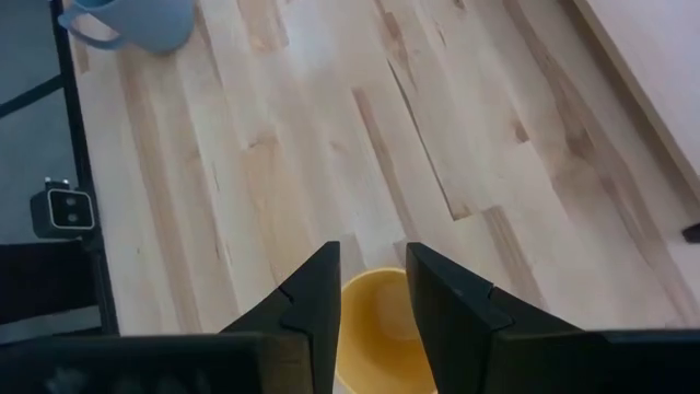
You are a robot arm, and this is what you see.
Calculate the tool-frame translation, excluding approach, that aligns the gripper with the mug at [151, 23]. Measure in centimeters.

left: 22 centimeters, then up: 9 centimeters

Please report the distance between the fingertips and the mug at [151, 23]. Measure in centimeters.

39 centimeters

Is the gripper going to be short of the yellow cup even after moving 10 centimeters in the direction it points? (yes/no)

yes

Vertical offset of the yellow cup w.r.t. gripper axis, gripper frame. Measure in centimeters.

down: 17 centimeters

